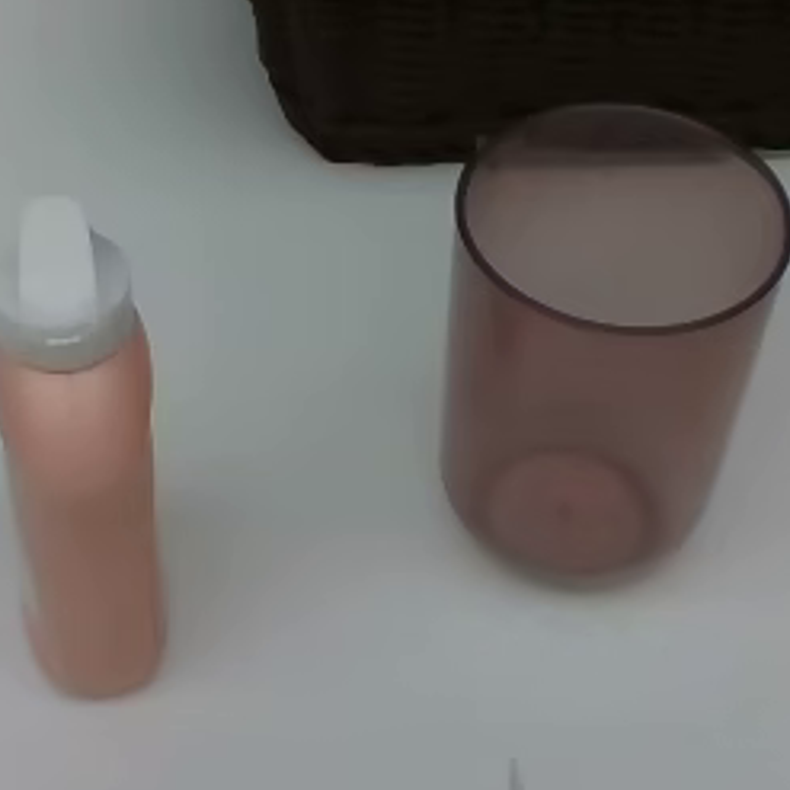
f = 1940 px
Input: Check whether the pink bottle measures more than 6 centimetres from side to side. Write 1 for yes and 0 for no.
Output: 0
